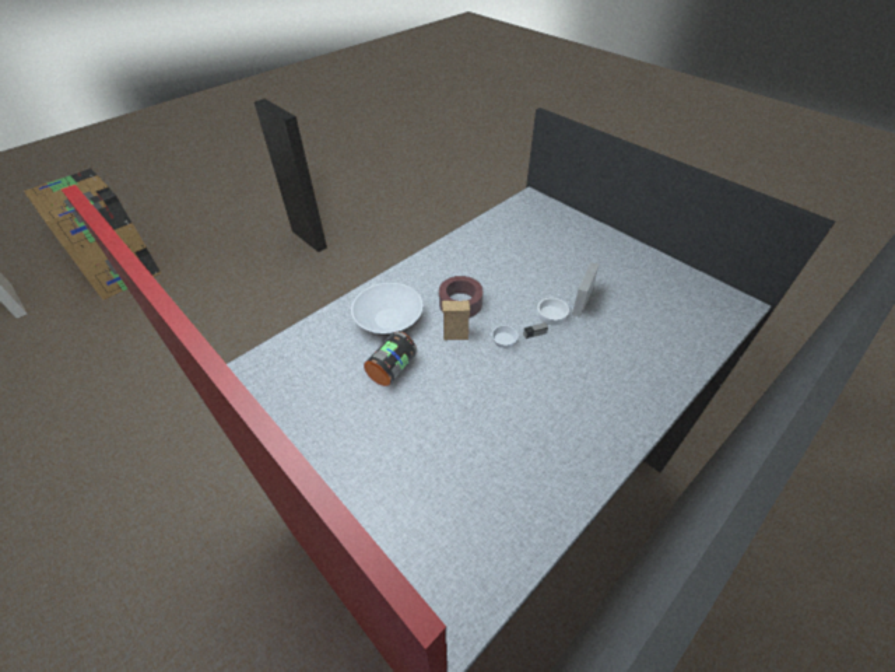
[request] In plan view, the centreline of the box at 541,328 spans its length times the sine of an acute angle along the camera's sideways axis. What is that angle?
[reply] 72°
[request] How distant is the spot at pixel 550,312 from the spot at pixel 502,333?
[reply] 14.6 cm
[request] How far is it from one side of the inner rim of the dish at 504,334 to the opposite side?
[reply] 5.8 cm
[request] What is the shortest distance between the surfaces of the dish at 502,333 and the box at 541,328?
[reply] 2.0 cm
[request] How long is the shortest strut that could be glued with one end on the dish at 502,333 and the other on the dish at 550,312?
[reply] 8.3 cm
